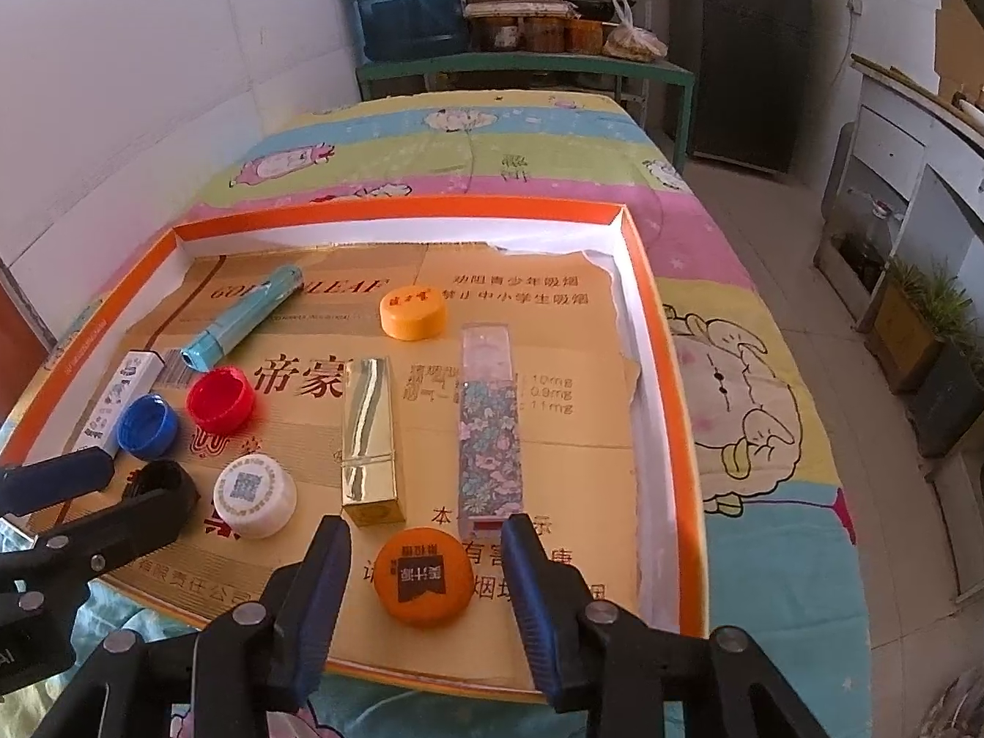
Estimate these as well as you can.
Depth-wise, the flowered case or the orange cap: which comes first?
The orange cap

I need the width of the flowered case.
1.9 cm

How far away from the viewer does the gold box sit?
14.7 cm

